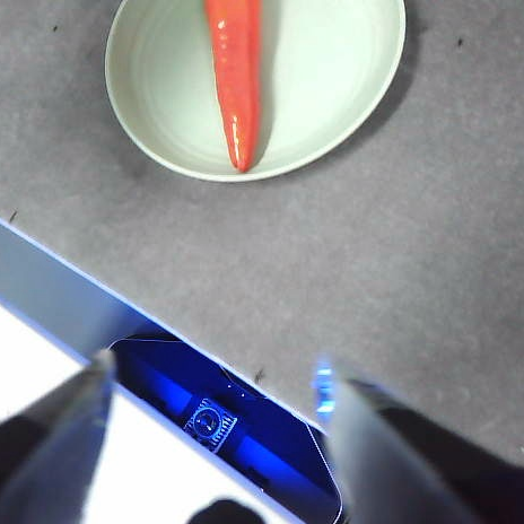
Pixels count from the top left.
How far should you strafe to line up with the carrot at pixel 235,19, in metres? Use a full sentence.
Laterally, the carrot at pixel 235,19 lies away from the gripper tips by 0.012 metres to the right.
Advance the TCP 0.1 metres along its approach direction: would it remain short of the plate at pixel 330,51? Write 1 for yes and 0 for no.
1
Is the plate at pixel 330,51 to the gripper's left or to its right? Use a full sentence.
In this image, the plate at pixel 330,51 sits on the gripper's right.
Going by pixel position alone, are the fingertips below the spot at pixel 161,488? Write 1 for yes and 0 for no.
0.
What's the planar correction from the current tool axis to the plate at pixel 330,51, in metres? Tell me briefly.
Move 0.076 metres to the right and 0.085 metres up.
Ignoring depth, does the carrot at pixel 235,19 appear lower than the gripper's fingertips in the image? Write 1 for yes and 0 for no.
0.
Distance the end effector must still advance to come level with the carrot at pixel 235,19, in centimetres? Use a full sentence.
The fingertips would come level with the carrot at pixel 235,19 after a forward move of 25.0 centimetres.
